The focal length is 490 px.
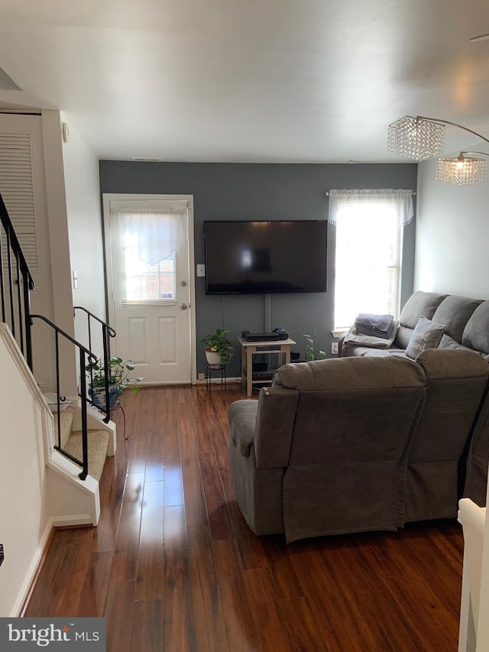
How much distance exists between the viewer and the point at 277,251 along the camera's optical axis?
552 centimetres

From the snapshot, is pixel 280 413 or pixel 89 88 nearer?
pixel 280 413

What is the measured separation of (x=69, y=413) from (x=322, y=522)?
1.93 m

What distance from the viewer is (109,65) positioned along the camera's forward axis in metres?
2.60

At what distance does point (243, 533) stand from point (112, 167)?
13.6 ft

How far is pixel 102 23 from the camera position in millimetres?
2115

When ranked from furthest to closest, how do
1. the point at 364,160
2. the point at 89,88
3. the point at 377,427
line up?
1. the point at 364,160
2. the point at 89,88
3. the point at 377,427

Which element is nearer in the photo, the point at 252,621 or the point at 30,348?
the point at 252,621

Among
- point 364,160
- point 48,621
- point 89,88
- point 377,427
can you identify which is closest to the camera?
point 48,621

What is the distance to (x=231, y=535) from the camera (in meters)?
2.59

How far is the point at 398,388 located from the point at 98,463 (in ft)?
6.42

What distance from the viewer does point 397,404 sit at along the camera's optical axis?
224 centimetres

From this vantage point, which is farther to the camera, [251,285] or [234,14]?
[251,285]

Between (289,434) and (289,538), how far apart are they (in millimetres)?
576

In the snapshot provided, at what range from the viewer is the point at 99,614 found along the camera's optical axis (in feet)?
6.61

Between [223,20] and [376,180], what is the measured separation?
3.99m

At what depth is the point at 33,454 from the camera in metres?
2.38

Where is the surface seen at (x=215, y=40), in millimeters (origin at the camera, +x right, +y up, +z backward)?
(-140, 1355, -2309)

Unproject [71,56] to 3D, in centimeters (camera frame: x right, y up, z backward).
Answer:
(-88, 137, -247)

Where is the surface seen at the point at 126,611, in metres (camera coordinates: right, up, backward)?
(-0.49, -1.19, -2.03)

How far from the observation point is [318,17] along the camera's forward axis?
207 cm

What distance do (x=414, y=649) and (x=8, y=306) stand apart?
3.10 metres

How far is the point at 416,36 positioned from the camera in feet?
7.50
